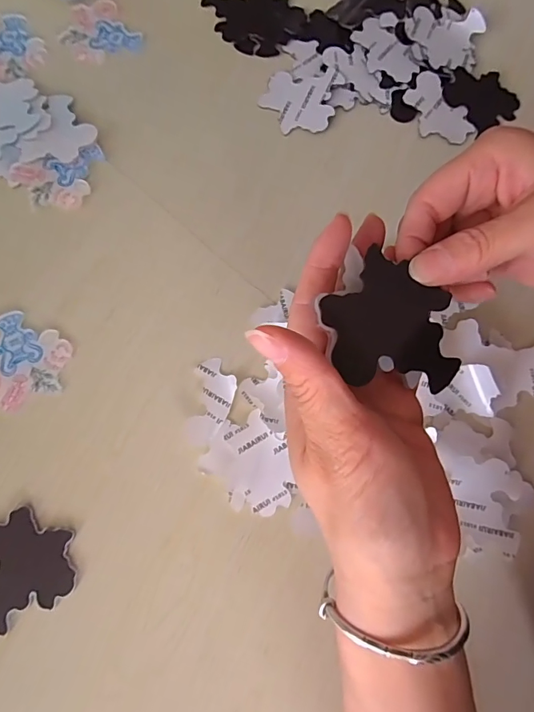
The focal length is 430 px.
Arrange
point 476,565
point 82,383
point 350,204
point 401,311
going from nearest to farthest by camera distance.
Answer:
point 401,311 → point 476,565 → point 82,383 → point 350,204

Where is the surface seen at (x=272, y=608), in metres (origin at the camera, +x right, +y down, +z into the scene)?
(0.003, 0.155, 0.264)

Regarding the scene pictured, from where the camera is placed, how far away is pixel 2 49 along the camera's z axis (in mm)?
356

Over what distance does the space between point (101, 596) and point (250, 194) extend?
293mm

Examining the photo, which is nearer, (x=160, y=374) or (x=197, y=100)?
(x=160, y=374)

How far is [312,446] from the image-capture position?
0.15m

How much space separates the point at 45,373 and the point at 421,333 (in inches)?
9.79

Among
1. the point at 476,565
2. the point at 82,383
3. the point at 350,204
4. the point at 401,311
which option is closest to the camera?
the point at 401,311

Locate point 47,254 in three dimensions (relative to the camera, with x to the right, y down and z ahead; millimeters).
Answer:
(-162, -75, 315)

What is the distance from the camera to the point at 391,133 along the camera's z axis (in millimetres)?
337

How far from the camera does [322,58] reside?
1.139 ft

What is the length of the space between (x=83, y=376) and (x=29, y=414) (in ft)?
0.14

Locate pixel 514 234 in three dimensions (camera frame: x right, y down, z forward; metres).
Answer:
(0.096, -0.047, 0.163)

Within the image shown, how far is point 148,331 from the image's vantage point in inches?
11.90

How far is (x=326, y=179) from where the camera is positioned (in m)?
0.33

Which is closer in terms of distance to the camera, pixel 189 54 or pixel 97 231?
pixel 97 231

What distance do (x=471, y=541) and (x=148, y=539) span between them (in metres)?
0.20

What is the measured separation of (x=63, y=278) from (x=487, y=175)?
275 mm

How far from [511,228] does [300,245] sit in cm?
16.9

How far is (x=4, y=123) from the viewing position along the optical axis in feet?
1.07

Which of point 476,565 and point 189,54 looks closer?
point 476,565

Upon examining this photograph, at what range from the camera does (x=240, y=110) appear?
343 millimetres

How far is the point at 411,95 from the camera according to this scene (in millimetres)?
339
